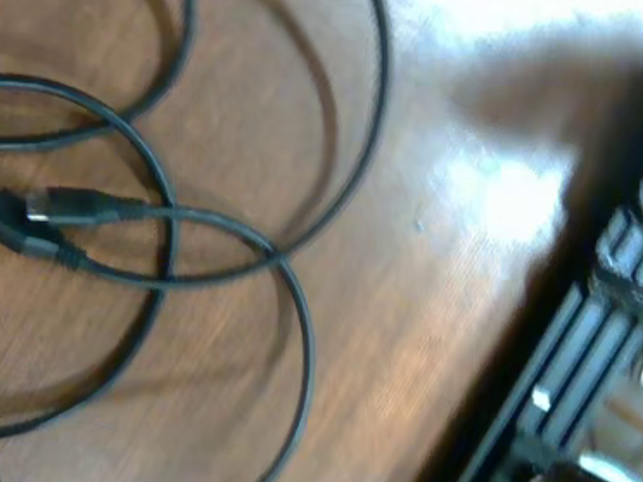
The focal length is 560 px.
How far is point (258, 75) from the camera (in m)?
0.250
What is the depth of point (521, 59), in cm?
28.4
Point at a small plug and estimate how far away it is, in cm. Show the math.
Pixel: (59, 206)
Edge pixels: (26, 206), (146, 206)
Size in pixels = 146 - 26 = 120 px
Real size ~ 4.7 cm
Depth = focal length * real size / size in pixels = 560 * 4.7 / 120 = 21.9 cm
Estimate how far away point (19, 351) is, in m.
0.245
